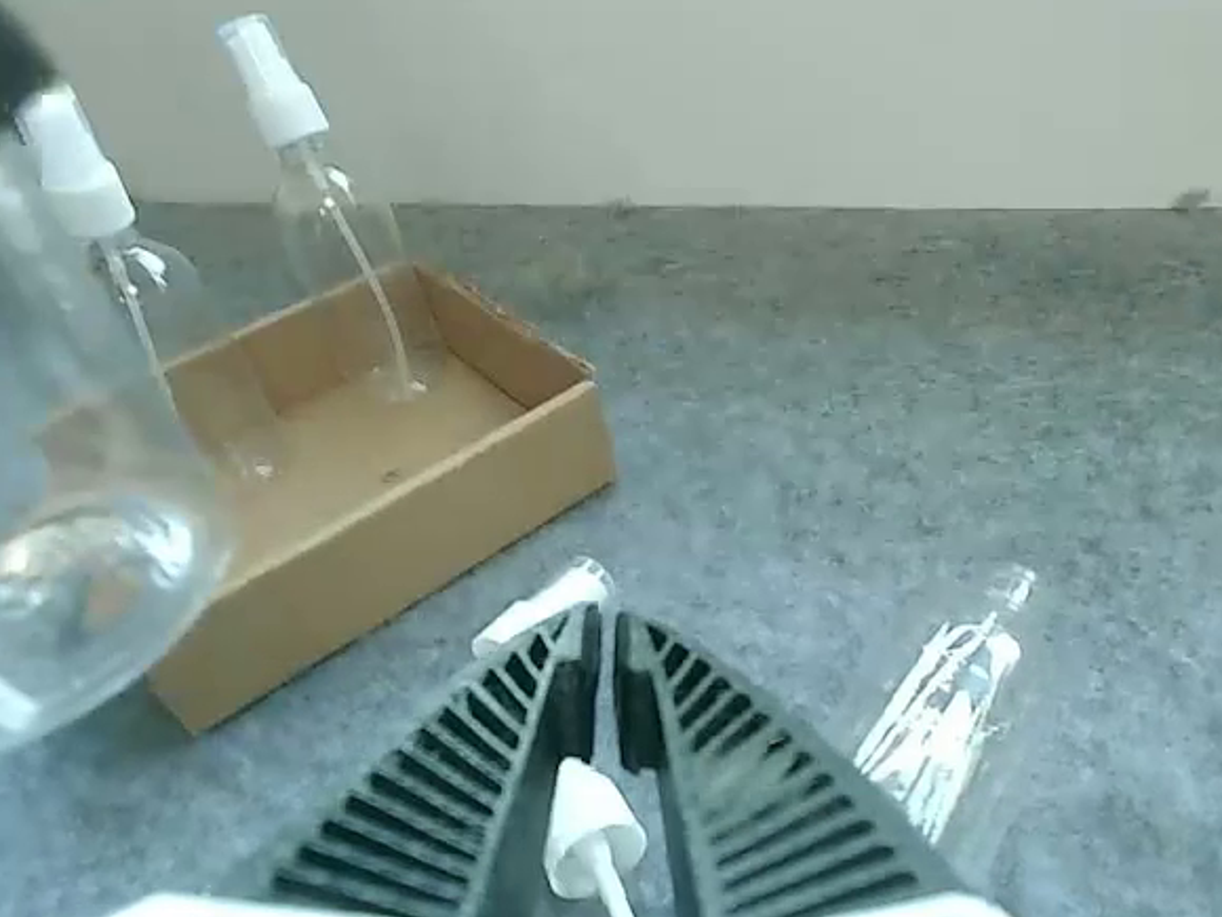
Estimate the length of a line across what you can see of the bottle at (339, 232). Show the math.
True span ≈ 14.5 cm
Endpoints: (259, 14), (400, 398)
Span in the image = √((400 − 259)² + (398 − 14)²) = 409 px
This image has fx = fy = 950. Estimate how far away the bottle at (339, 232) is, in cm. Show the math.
Depth = focal length × true span ÷ span in the image = 950 × 14.5 ÷ 409 = 33.7 cm
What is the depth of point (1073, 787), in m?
0.216
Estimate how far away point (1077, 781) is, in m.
0.217
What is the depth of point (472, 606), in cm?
29.4
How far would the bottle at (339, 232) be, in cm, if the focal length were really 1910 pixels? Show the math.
Depth = focal length × true span ÷ span in the image = 1910 × 14.5 ÷ 409 = 67.7 cm
